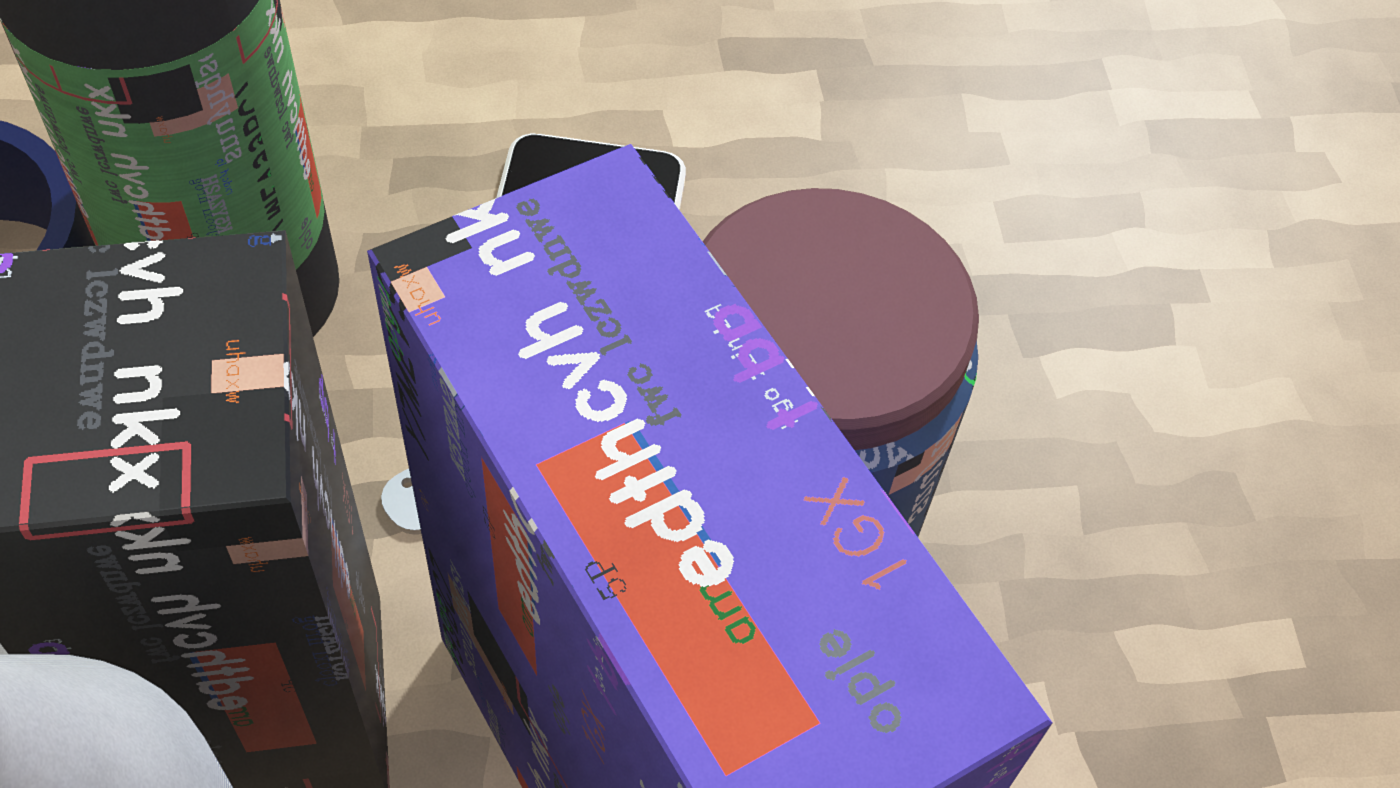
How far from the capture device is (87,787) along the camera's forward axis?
0.839 ft

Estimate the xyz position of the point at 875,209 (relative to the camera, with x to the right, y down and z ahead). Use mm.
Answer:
(49, -52, 450)

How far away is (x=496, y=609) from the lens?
0.385 meters

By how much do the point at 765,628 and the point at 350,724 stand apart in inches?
6.59

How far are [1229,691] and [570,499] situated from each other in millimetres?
294

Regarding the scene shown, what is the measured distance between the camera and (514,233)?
0.342 meters

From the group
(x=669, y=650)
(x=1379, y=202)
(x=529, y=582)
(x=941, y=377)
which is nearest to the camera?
(x=669, y=650)

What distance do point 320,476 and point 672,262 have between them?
10.3 centimetres

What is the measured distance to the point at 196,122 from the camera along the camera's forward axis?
456 mm

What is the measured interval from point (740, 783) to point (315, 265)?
321mm

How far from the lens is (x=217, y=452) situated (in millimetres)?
323

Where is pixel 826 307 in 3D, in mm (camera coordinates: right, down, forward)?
(34, -23, 431)

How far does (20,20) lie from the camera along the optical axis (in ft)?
1.392

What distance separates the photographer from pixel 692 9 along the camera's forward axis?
0.667m

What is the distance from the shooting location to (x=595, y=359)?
32.6cm

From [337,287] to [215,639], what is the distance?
9.17 inches

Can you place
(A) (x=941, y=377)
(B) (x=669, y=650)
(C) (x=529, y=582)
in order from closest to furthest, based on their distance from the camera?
(B) (x=669, y=650)
(C) (x=529, y=582)
(A) (x=941, y=377)

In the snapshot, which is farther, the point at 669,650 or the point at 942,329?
the point at 942,329

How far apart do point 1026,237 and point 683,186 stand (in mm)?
133

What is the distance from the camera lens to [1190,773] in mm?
499

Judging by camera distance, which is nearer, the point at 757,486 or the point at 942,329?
the point at 757,486

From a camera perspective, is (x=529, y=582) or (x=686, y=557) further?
(x=529, y=582)

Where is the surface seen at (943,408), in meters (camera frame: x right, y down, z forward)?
(0.065, 0.004, 0.430)
